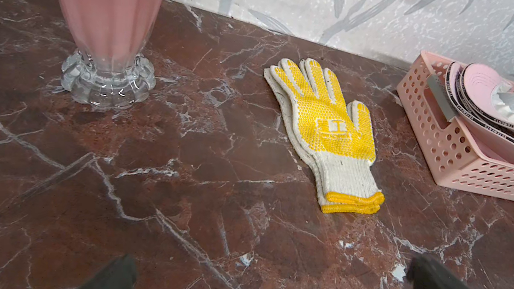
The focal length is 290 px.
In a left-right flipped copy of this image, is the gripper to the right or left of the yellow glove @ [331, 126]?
Right.
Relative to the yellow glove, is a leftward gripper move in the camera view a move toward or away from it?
Away from.
